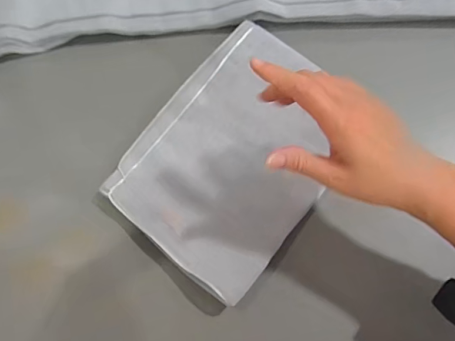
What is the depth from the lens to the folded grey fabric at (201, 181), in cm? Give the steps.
Opposite edges: (316, 64), (165, 255)
Actual size parallel to the image plane ≈ 27.1 cm
Size in the image = sqrt((316 - 165)^2 + (255 - 64)^2) = 243 px
Focal length ≈ 420 px
Distance from the camera = focal length * actual size / size in the image = 420 * 27.1 / 243 = 46.8 cm
